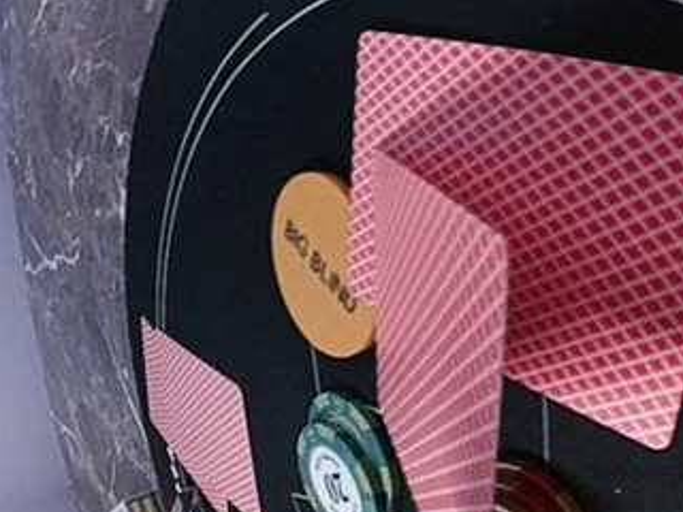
Of the surface at (316, 92) and the tilted card @ (440, 374), which is a longer way from the camera? If it isn't there, say "None".
Answer:
the surface at (316, 92)
Find the orange big blind disc and give the pixel. If it isn't there, say "None".
Answer:
(316, 263)
